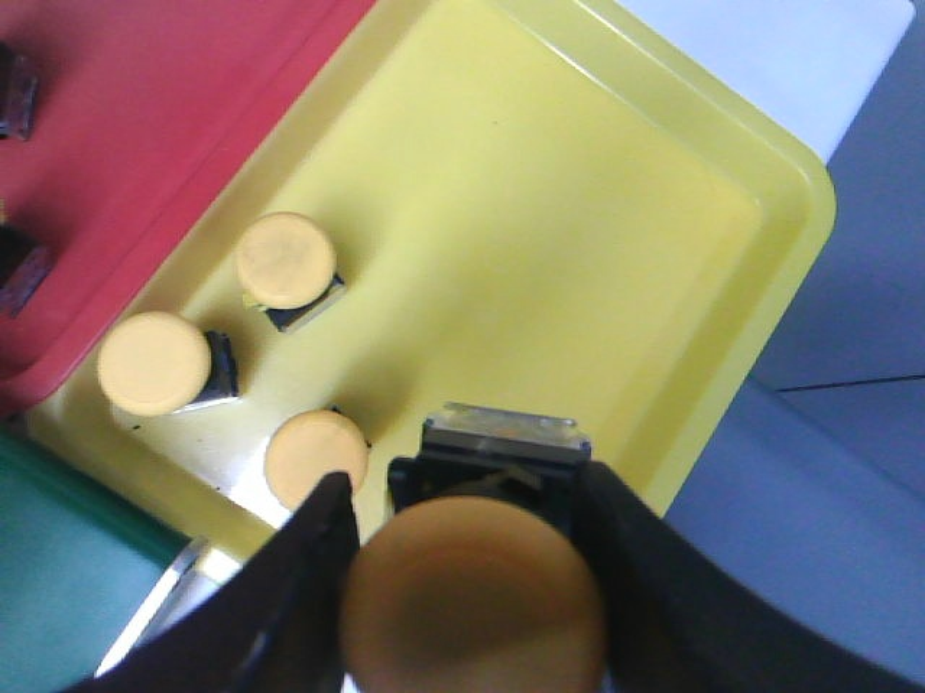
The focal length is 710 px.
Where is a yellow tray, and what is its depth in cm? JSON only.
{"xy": [575, 231], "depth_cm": 37.0}
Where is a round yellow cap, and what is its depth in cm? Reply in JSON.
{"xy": [155, 360], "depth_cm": 26.1}
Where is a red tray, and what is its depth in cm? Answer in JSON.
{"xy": [162, 93], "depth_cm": 34.9}
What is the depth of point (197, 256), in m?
0.325
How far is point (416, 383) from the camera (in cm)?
34.7
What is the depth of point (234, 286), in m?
0.341
